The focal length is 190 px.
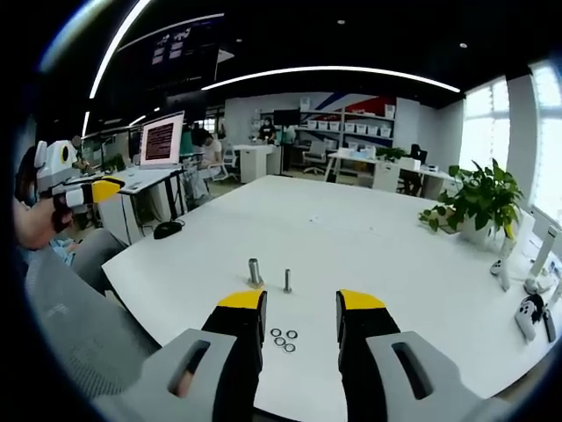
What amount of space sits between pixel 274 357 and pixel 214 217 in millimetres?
567

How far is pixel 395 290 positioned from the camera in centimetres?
35.4

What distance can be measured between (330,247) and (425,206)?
2.582 ft

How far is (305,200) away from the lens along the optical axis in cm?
89.6

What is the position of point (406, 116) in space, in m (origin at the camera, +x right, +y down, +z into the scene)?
(3.326, -2.834, 4.424)

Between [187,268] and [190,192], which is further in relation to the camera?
[190,192]

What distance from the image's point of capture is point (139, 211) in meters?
2.029

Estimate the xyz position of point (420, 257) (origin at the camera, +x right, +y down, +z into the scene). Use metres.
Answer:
(0.379, 0.147, 0.467)

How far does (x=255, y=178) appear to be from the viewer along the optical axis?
12.780 ft

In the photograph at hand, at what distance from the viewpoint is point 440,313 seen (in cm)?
26.6

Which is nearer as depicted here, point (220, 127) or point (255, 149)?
point (255, 149)

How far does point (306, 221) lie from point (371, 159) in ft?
9.497

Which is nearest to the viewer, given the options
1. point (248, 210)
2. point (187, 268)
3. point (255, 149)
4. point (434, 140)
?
point (187, 268)

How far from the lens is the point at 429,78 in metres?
2.526

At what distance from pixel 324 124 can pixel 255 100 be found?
2515 mm

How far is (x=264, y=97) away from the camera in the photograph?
5396 millimetres

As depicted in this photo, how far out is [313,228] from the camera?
0.631 meters

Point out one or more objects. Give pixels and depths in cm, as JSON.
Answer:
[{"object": "thicker metal post", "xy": [254, 271], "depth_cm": 35.2}, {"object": "white table", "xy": [369, 247], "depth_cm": 52.4}, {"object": "slim threaded stud", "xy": [288, 280], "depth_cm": 34.8}]
